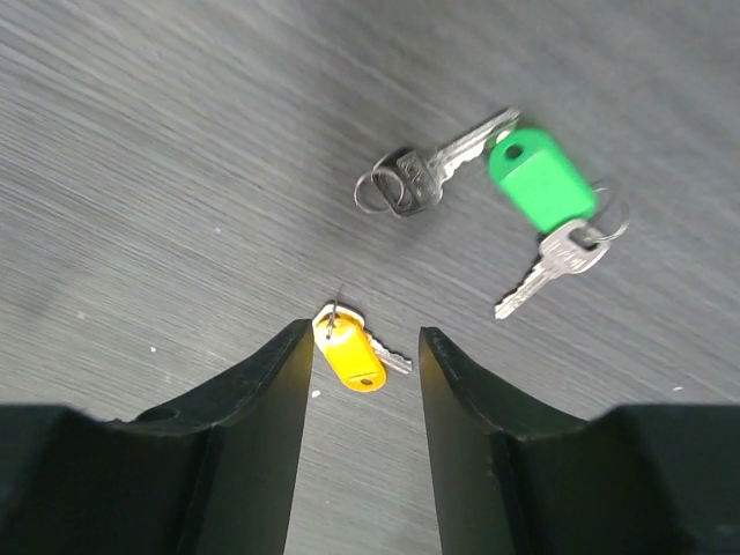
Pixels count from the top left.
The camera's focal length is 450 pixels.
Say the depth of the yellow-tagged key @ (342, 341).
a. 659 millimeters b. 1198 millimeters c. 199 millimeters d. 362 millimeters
c
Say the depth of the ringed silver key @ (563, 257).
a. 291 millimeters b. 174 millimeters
b
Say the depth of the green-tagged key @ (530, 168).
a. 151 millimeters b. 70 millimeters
a
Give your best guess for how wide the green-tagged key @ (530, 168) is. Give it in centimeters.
2.2 centimeters
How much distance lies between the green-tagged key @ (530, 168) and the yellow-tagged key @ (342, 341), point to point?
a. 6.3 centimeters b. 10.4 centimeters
b
